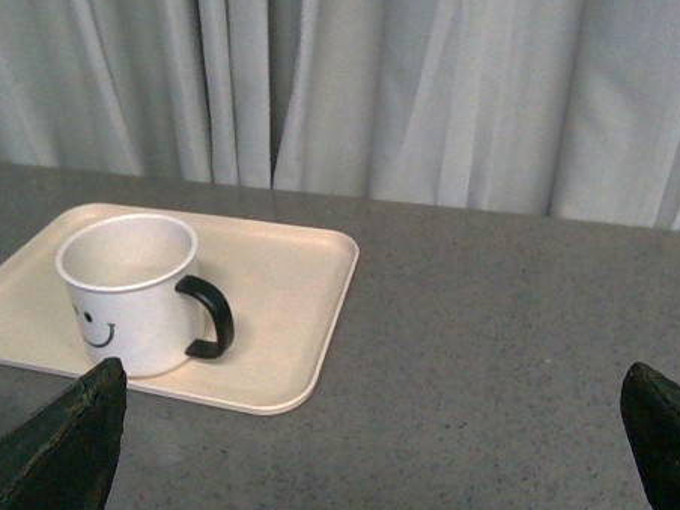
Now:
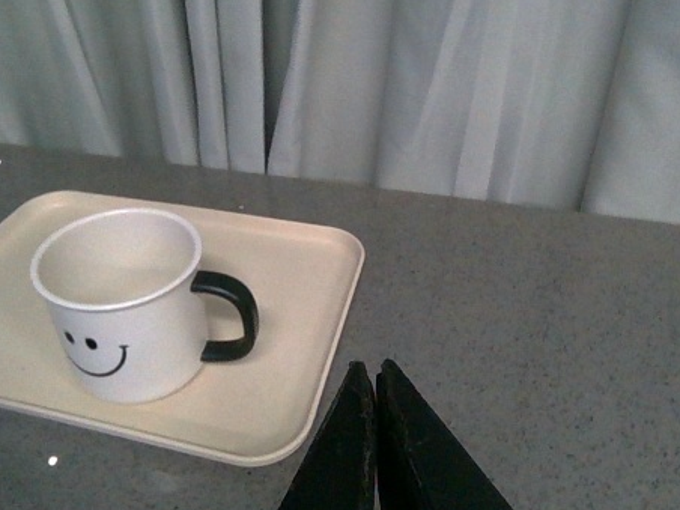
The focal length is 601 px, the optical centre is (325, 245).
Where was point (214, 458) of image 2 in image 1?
[234, 409]
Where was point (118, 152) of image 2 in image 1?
[139, 172]
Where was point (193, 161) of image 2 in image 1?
[207, 179]
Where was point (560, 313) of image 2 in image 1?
[527, 298]
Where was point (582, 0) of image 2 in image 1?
[539, 35]
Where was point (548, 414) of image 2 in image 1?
[513, 375]
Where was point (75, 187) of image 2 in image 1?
[101, 201]
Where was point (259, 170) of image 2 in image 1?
[265, 185]
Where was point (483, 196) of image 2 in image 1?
[463, 204]
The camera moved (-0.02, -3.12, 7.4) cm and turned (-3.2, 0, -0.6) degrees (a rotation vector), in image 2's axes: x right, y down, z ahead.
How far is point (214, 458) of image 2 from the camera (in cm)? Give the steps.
Same point in image 1: (234, 409)
Lens distortion: small
With the camera's turn undone = (234, 409) rotated by (3.2, 0, 0.6) degrees = (234, 372)
Shift in y = 372 - 458 = -86 px
Pixels from centre = 372 - 245 = 127 px
Depth = (focal length × move down - pixels from centre × move ahead) / shift = (601 × (-3.12) - 127 × 7.4) / (-86) = (-1875.12 - 939.8) / (-86) = -2814.92 / (-86) = 32.7 cm
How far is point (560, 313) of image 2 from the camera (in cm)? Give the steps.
Same point in image 1: (527, 298)
Lens distortion: small
With the camera's turn undone = (527, 298) rotated by (3.2, 0, 0.6) degrees = (526, 266)
Shift in y = 266 - 313 = -47 px
Pixels from centre = 266 - 245 = 21 px
Depth = (focal length × move down - pixels from centre × move ahead) / shift = (601 × (-3.12) - 21 × 7.4) / (-47) = (-1875.12 - 155.4) / (-47) = -2030.52 / (-47) = 43.2 cm
